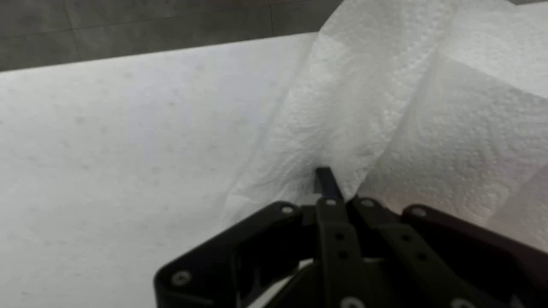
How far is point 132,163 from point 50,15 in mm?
1098

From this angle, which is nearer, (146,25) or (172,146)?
(172,146)

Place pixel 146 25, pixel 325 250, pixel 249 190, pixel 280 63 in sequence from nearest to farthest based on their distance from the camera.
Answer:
pixel 325 250, pixel 280 63, pixel 249 190, pixel 146 25

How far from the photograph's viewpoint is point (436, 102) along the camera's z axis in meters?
0.150

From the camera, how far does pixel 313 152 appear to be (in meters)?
0.160

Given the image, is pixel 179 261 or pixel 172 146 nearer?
pixel 179 261

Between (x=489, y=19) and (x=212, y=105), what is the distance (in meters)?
0.132

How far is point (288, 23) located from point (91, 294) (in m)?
0.939

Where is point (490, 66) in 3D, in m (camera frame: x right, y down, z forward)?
(0.097, -0.041, 0.143)

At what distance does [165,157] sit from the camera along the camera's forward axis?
16.4cm

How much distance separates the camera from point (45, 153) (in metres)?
0.163

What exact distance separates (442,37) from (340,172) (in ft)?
0.250

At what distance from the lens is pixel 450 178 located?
16.3 cm

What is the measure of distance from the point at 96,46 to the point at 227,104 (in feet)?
3.452

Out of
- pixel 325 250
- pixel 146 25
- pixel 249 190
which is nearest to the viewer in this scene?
pixel 325 250

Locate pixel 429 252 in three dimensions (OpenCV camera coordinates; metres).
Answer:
(0.044, 0.028, 0.091)

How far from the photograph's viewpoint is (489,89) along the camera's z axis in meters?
0.144

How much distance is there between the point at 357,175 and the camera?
0.521 ft

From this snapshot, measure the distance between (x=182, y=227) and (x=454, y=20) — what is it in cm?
17.1

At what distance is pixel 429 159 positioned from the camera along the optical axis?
6.27 inches

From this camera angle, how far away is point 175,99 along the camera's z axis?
153 mm

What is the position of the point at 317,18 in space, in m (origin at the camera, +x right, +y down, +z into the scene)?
(0.129, -0.425, 0.971)

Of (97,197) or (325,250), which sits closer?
(325,250)
